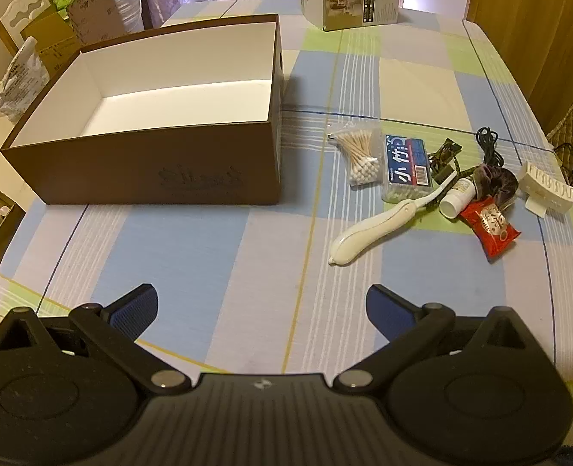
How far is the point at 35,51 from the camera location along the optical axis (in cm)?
76.6

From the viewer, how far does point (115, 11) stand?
107.4cm

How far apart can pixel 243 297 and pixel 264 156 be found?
13.5 cm

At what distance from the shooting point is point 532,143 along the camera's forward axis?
15.40 inches

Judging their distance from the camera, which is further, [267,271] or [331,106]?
[331,106]

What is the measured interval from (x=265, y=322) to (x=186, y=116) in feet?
1.072

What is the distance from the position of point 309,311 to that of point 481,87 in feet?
1.647

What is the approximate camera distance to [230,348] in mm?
279

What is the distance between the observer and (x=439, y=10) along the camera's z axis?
1129 mm

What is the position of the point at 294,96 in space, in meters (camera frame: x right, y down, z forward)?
(0.014, -0.205, 0.452)

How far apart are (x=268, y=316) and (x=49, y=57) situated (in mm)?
1343

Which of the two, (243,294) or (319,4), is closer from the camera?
(243,294)

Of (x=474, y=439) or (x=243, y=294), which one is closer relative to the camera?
(x=474, y=439)

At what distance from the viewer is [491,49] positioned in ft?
1.744

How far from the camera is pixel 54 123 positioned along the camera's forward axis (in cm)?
36.7

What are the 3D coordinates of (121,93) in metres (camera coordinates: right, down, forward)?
(-0.295, -0.249, 0.482)

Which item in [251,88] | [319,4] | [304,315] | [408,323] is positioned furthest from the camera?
[319,4]

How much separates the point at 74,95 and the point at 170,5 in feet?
4.797

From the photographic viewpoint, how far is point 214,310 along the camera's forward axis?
0.298 meters

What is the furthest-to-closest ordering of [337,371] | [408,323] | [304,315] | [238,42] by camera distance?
[238,42] → [304,315] → [337,371] → [408,323]

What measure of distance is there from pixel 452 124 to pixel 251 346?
0.406m

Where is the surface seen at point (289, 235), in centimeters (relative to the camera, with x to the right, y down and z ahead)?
(0.4, 0.2, 33.6)

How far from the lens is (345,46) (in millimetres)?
523
